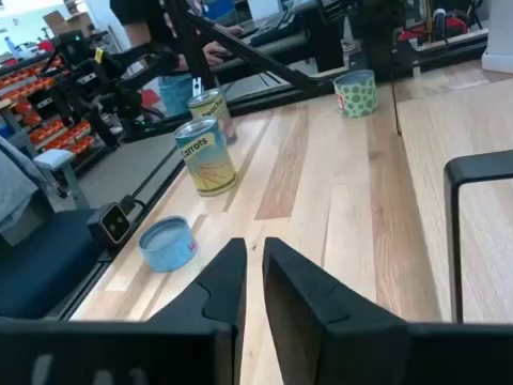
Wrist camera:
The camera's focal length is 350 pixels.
### Which vertical direction in the image is the silver-topped can at pixel (200, 139) from the blue-topped can at pixel (167, 240)? Answer up or down. Format: JSON
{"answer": "up"}

### Suppose the fingers open to 2.4 centimetres. Is the blue-topped can at pixel (167, 240) narrow enough to slip between them? Format: JSON
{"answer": false}

### Based on the photo, is the silver-topped can at pixel (200, 139) too wide to grip with fingers that open to 3 centimetres? Format: JSON
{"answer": true}

